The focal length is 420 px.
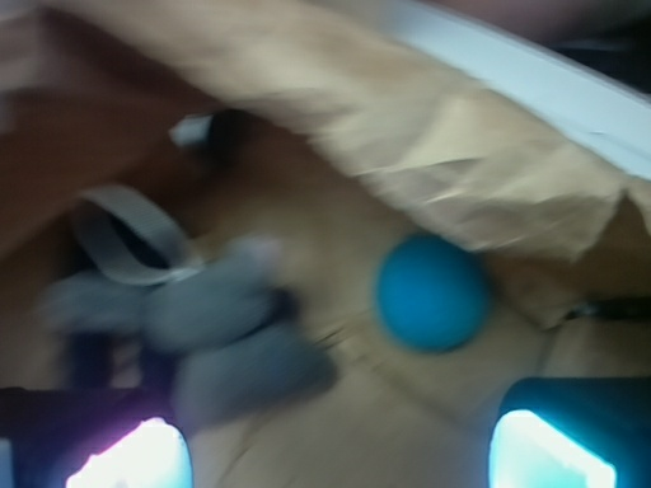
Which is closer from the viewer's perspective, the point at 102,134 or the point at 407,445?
the point at 102,134

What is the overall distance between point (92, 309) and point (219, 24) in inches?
3.39

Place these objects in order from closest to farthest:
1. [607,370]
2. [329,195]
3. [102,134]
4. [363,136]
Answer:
1. [363,136]
2. [102,134]
3. [607,370]
4. [329,195]

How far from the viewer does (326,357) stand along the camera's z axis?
0.152 meters

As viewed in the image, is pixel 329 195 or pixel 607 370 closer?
pixel 607 370

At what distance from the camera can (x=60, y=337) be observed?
0.503ft

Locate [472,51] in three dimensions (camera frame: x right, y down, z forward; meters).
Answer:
(0.073, -0.096, 0.208)

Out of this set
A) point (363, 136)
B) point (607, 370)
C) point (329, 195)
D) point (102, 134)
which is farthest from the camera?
point (329, 195)

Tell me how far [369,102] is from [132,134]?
7.6 cm

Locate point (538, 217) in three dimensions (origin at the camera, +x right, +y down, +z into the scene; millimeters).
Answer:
(37, -5, 73)

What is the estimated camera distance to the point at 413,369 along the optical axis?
158 mm

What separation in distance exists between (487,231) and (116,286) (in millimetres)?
100

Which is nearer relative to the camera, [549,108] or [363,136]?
[363,136]

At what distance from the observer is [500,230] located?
7.6 cm

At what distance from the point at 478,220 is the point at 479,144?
0.53 inches

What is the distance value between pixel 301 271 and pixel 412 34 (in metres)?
0.133

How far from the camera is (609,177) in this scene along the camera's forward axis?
0.069 m

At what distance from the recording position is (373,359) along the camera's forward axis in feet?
0.525

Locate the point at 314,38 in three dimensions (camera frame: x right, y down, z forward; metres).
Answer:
(-0.002, -0.033, 0.068)

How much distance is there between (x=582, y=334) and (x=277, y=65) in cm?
13.9

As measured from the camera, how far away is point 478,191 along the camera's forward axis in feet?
0.238

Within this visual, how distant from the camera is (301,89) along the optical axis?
0.067 metres

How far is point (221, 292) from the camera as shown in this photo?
121mm
